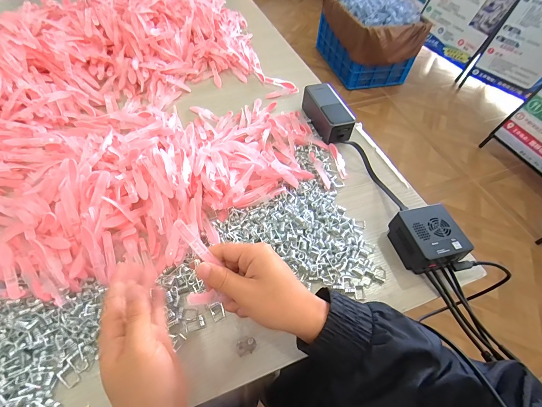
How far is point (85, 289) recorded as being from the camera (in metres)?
0.352

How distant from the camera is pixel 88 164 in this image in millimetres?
429

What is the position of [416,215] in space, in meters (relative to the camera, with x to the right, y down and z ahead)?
(0.205, 0.016, 0.400)

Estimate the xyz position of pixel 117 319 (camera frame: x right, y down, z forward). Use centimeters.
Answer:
(-13.7, 10.3, 25.4)

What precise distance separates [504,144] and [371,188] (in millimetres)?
1594

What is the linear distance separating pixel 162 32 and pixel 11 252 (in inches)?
21.55

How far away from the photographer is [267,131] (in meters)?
0.528

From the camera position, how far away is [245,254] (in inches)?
11.16

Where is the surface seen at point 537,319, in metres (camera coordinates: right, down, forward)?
(1.064, 0.460, 1.137)

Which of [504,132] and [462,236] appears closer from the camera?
[462,236]

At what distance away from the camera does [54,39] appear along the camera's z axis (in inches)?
22.23

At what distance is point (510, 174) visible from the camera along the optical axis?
1573 millimetres

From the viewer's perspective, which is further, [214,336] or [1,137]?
[1,137]

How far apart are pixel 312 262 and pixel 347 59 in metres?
1.787

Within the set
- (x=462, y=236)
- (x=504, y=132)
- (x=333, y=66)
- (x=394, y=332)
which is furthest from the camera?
(x=333, y=66)

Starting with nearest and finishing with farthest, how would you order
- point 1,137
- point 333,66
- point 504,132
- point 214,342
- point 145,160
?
1. point 214,342
2. point 145,160
3. point 1,137
4. point 504,132
5. point 333,66

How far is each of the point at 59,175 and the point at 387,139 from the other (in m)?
1.593

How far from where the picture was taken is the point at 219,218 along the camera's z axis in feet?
1.400

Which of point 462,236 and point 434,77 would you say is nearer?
point 462,236

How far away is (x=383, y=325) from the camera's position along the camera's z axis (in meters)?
0.285

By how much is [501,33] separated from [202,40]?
1908 mm

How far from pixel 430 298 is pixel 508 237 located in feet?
4.337

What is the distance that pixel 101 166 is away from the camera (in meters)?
0.438
